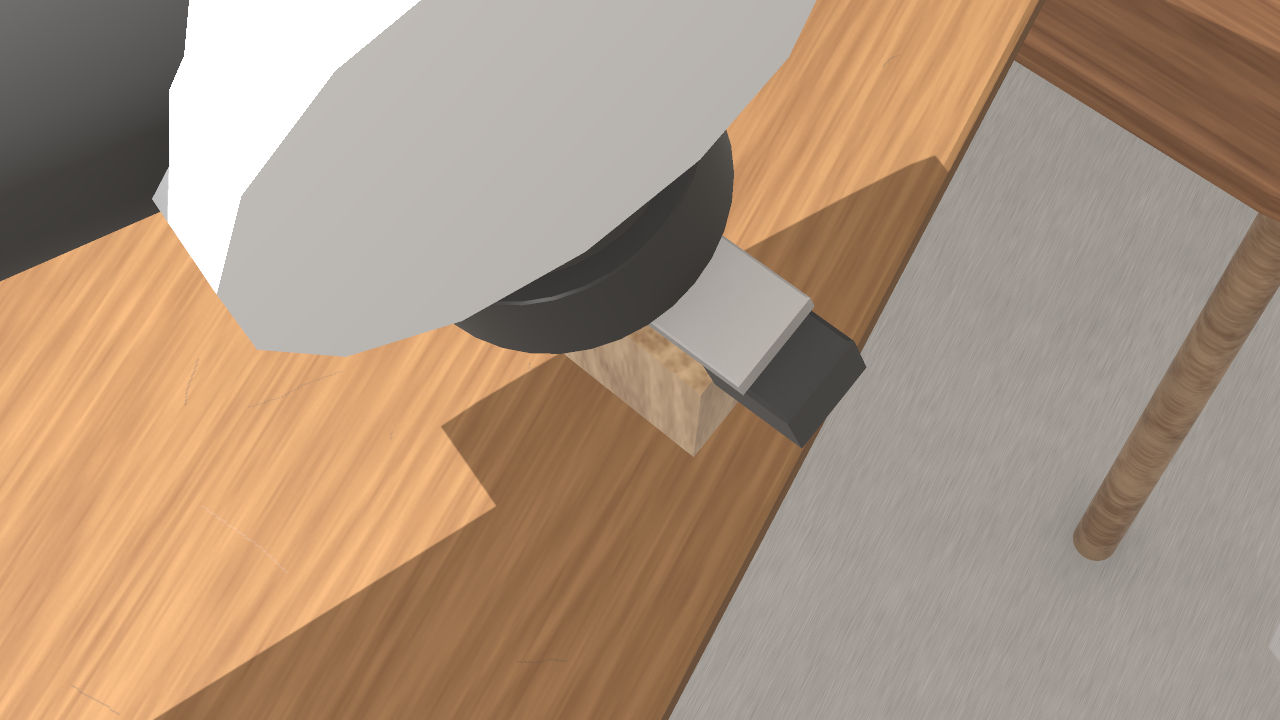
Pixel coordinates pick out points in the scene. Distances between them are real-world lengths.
spatial distance the spot at (1117, 0) to the spot at (693, 430): 828 millimetres.
the spot at (561, 361) distance from viewpoint: 760 millimetres.
the spot at (59, 43) depth estimate: 349 millimetres.
the spot at (1171, 324) depth (from camera): 1837 millimetres.
estimated 3D distance, the spot at (663, 411) to the spot at (59, 43): 289 millimetres.
